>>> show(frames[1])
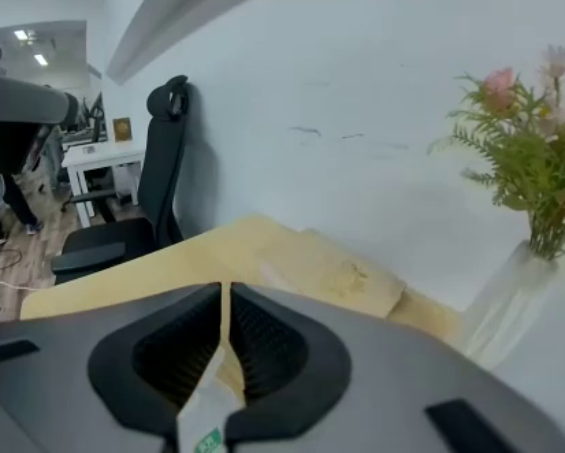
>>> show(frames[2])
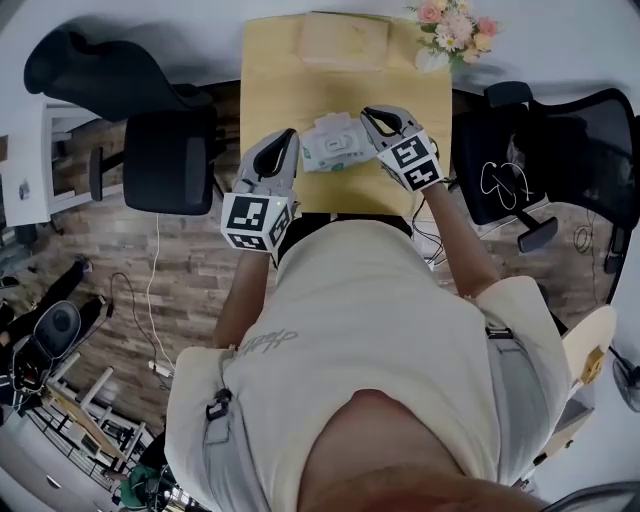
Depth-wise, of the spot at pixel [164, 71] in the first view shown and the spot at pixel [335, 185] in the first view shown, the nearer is the spot at pixel [335, 185] in the first view shown.
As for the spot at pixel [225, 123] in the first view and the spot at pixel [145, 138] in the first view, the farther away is the spot at pixel [145, 138] in the first view.
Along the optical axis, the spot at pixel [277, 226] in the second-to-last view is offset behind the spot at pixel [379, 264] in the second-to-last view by 12 cm.
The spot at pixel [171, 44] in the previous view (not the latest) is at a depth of 59 cm.
